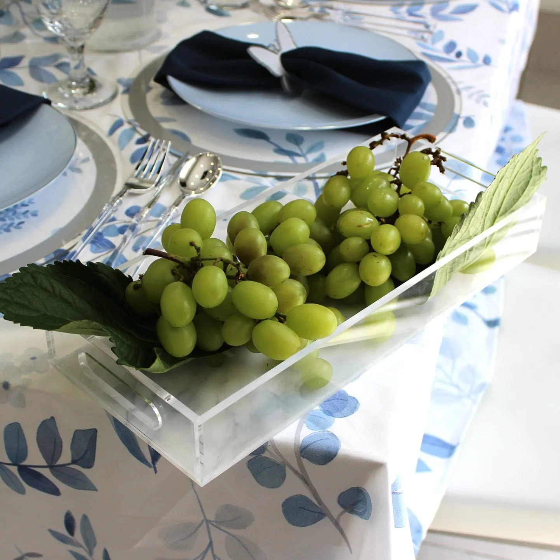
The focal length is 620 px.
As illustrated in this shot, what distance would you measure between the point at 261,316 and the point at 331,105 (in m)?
0.45

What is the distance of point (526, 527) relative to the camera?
0.69 m

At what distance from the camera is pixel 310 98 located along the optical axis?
2.61 ft

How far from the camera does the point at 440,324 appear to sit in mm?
538

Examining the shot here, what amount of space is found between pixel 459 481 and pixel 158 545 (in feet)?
1.20

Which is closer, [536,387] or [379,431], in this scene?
[379,431]

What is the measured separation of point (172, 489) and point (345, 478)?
13 cm

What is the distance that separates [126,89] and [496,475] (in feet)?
2.24

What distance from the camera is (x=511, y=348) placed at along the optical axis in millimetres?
863

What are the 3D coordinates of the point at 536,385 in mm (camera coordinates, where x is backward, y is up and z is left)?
(-809, -138, -337)

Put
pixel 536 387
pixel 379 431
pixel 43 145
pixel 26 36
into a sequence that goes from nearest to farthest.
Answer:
pixel 379 431 < pixel 43 145 < pixel 536 387 < pixel 26 36

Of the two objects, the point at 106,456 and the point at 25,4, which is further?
the point at 25,4

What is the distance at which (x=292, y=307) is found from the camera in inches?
16.8

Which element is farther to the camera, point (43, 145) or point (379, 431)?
point (43, 145)

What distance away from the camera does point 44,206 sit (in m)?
0.62

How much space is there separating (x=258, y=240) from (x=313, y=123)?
1.04ft

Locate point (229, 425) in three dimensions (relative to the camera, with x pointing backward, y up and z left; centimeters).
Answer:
(-39, -9, 3)

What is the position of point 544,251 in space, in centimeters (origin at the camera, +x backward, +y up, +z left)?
(-102, 5, -44)

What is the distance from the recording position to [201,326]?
42cm

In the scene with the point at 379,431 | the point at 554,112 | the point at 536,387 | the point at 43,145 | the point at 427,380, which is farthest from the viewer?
the point at 554,112

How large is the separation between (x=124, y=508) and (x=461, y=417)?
43 cm

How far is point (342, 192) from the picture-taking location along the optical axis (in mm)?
532

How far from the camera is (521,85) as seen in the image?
8.67ft
